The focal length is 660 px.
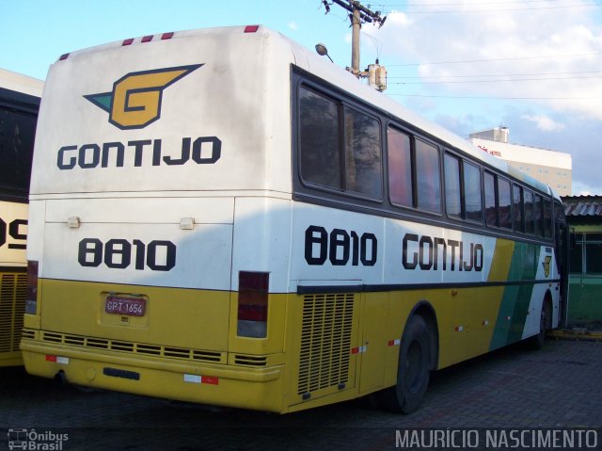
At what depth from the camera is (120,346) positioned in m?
5.33

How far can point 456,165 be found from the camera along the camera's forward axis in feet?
28.3

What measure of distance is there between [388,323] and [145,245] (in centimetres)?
261

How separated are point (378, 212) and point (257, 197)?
185 centimetres

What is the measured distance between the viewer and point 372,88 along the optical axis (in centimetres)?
677

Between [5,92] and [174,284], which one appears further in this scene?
[5,92]

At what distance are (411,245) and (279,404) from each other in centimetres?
283

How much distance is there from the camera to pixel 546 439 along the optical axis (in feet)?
21.3

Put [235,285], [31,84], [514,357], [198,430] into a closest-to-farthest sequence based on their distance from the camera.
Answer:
[235,285]
[198,430]
[31,84]
[514,357]

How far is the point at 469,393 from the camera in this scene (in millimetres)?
8641

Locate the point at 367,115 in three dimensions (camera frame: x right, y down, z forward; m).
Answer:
(0.64, -1.06, 6.35)

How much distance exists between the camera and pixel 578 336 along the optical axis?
14547mm

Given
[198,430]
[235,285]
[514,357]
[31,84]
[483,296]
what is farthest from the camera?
[514,357]

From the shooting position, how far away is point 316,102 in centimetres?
554

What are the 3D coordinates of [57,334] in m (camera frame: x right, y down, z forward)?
(-2.10, 0.94, 5.67)

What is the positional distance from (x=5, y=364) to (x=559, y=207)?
1166cm

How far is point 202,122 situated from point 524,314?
8.35m

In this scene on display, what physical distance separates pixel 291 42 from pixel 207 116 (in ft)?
2.96

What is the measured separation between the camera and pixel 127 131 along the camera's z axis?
5543mm

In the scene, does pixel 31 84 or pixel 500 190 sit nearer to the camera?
pixel 31 84

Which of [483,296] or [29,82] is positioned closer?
[29,82]

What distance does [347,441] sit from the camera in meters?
6.15

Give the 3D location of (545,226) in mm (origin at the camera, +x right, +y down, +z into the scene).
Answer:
(4844, 19, 13031)
